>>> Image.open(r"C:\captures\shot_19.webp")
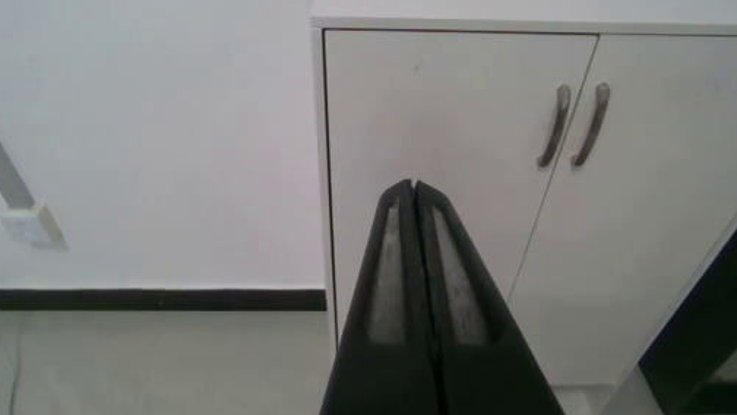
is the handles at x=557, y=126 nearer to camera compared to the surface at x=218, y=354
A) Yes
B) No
A)

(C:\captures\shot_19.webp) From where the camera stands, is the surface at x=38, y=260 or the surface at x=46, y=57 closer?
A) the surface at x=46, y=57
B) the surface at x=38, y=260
A)

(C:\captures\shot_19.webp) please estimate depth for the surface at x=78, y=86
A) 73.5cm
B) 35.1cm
A)

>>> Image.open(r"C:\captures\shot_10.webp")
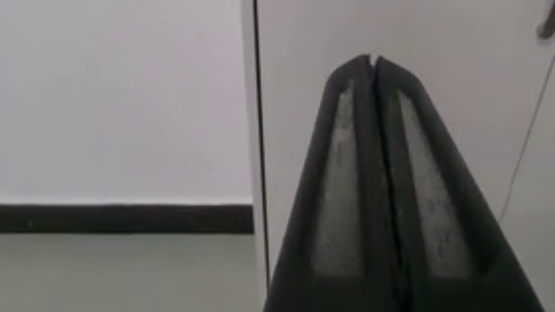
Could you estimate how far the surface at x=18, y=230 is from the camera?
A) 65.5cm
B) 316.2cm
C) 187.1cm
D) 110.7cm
D)

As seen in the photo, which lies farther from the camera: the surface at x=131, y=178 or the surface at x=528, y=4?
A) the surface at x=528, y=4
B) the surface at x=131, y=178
B)

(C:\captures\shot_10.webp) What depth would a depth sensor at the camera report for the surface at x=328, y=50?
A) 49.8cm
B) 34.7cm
A)

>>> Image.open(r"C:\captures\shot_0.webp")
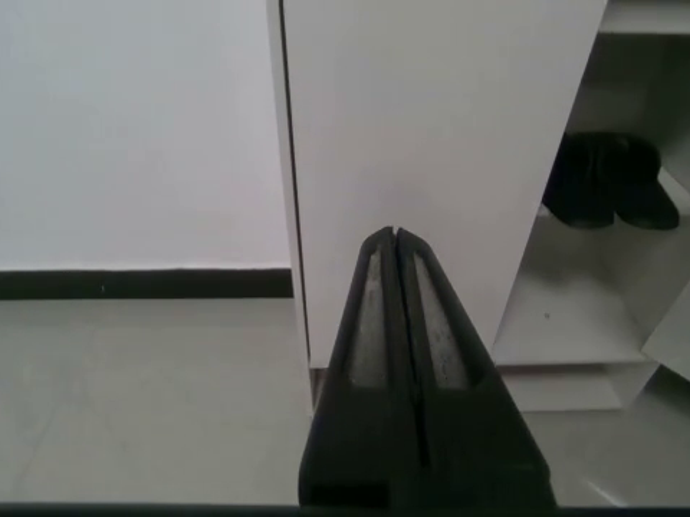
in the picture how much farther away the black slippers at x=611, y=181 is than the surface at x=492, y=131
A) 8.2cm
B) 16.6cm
B)

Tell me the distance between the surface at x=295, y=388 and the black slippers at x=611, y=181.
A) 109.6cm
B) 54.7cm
B)

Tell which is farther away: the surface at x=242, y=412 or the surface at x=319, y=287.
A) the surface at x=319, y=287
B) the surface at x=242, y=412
B)

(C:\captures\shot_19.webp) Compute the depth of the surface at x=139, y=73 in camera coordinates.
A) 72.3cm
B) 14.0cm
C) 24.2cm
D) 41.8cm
A)

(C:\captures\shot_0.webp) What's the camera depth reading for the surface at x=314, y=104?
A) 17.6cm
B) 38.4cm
B)

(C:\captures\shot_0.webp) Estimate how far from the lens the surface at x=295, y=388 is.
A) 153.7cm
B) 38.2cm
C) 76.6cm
C)

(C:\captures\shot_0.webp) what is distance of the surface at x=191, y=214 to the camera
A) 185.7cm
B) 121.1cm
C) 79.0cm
C)

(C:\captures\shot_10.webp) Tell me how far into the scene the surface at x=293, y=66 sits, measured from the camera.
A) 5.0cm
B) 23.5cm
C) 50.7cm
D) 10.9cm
C)

